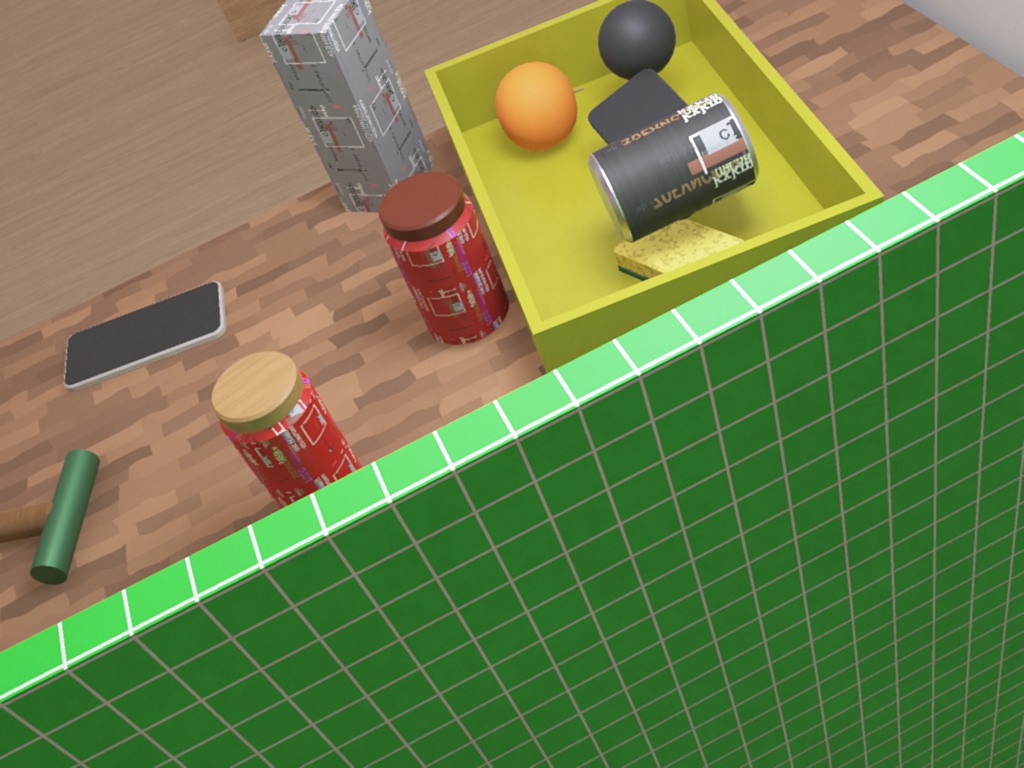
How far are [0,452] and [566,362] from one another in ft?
1.680

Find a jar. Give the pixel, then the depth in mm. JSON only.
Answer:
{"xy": [281, 427], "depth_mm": 719}

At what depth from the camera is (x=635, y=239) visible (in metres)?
0.841

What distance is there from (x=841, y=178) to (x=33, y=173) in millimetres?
2580

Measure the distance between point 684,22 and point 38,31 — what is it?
117.74 inches

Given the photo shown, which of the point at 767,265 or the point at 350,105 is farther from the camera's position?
the point at 350,105

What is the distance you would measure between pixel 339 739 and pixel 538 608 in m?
0.098

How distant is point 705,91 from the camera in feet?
3.364

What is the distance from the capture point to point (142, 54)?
10.402ft

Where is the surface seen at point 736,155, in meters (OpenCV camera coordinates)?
(0.162, -0.165, 0.809)

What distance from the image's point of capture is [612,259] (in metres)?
0.913

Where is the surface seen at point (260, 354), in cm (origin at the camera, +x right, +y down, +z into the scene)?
(-16.7, -2.0, 74.4)

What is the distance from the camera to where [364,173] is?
100.7cm

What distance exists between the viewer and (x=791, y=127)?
88.5 cm

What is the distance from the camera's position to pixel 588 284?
90.2 cm

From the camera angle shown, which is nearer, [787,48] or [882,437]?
[882,437]

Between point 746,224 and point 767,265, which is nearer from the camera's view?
point 767,265

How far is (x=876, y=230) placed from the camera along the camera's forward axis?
15.79 inches
